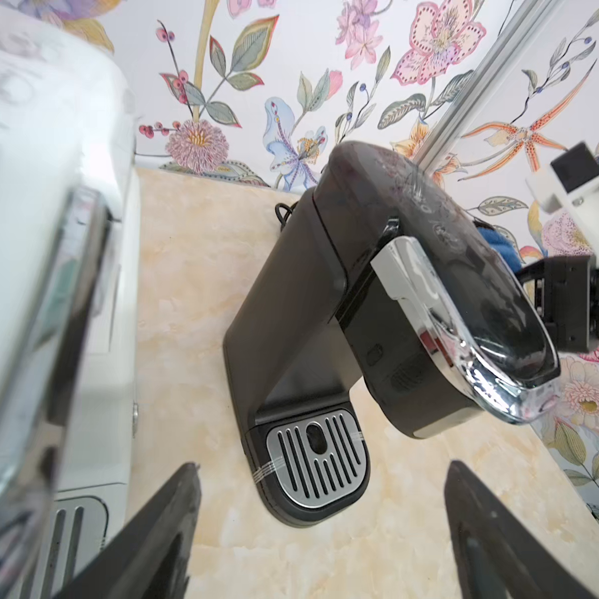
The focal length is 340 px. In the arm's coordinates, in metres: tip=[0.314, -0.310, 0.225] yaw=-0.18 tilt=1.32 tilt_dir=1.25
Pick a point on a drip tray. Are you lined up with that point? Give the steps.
Drip tray: pixel (321, 450)
Where the gripper would land if lowered vertically: (168, 592)
Error right in the picture ≈ 0.100 m
Error up in the picture ≈ 0.098 m
Picture right, in the arm's axes = (cos(yaw), sin(yaw)) = (cos(-0.18), sin(-0.18)) = (0.984, -0.179)
Picture up, in the arm's axes = (-sin(yaw), cos(yaw)) = (0.179, 0.984)
Move = error right × picture right + error up × picture up = 0.100 × (0.984, -0.179) + 0.098 × (0.179, 0.984) = (0.116, 0.079) m
Target = tip + move = (0.314, -0.310) + (0.116, 0.079) = (0.430, -0.231) m
Distance to move = √(0.116² + 0.079²) = 0.140 m
Lined up (within 0.02 m)? 0.140 ≥ 0.02, so no
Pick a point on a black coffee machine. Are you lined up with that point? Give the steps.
Black coffee machine: pixel (384, 296)
Where the gripper would land if lowered vertically: (168, 592)
Error right in the picture ≈ 0.045 m
Error up in the picture ≈ 0.103 m
Picture right, in the arm's axes = (cos(yaw), sin(yaw)) = (cos(-0.18), sin(-0.18)) = (0.984, -0.179)
Picture up, in the arm's axes = (-sin(yaw), cos(yaw)) = (0.179, 0.984)
Move = error right × picture right + error up × picture up = 0.045 × (0.984, -0.179) + 0.103 × (0.179, 0.984) = (0.063, 0.093) m
Target = tip + move = (0.314, -0.310) + (0.063, 0.093) = (0.377, -0.217) m
Distance to move = √(0.063² + 0.093²) = 0.112 m
Lined up (within 0.02 m)? 0.112 ≥ 0.02, so no
